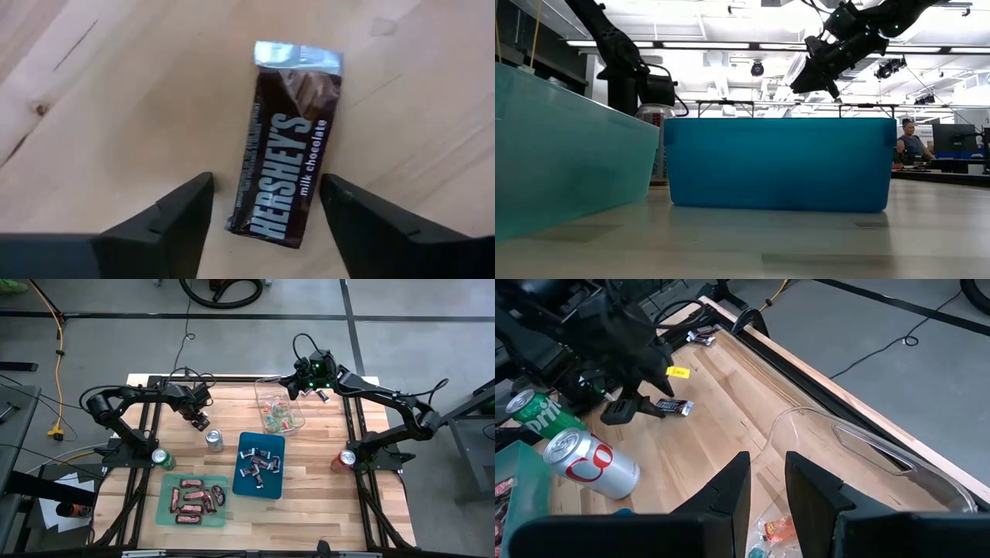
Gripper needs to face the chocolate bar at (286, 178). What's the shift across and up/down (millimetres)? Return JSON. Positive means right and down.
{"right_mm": 4, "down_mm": -11}

